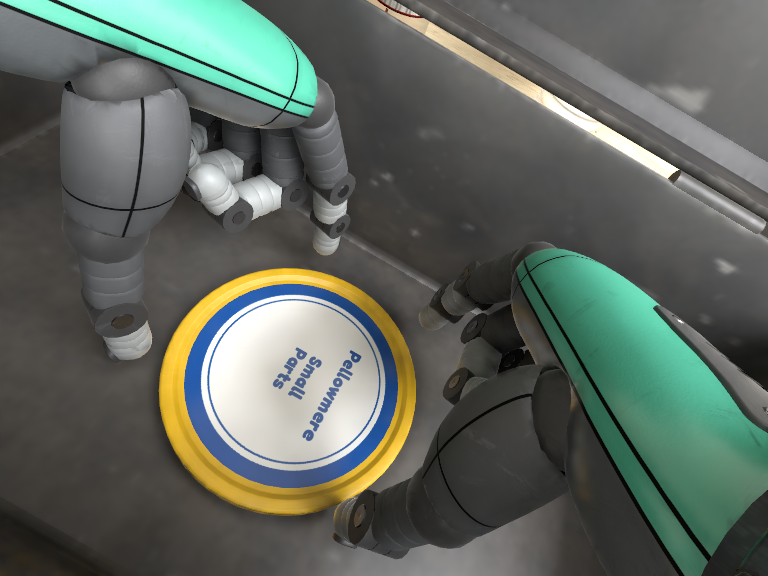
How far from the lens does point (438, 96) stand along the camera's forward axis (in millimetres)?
182

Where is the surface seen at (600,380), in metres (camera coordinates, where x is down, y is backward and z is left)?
(0.018, -0.083, -0.042)

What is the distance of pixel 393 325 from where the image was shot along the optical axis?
227 mm

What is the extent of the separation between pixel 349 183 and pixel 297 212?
0.079 meters

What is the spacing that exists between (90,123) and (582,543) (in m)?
0.254

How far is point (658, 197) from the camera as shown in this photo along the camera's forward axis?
0.175 metres

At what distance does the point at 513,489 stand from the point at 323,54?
0.183 meters

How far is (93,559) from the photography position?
14.9 centimetres

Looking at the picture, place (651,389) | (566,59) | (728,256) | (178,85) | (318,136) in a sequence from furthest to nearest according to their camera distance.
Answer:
(566,59)
(728,256)
(318,136)
(178,85)
(651,389)

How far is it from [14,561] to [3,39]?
124mm

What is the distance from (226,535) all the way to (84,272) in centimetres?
11.0

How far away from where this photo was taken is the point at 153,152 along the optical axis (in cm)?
10.6

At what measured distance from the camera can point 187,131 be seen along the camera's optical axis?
0.113 metres

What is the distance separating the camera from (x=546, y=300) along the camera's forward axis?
0.109 m

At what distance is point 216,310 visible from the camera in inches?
7.97

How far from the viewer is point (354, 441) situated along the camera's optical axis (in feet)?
0.626

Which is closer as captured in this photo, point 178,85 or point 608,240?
point 178,85

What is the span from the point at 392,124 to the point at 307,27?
53 mm

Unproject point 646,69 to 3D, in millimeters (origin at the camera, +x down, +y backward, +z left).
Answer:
(-101, -198, -121)

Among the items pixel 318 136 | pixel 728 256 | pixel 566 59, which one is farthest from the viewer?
pixel 566 59

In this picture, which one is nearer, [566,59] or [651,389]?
[651,389]

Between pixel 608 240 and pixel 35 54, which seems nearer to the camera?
pixel 35 54

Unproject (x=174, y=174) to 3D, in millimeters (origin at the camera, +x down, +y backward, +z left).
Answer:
(-30, -115, 56)
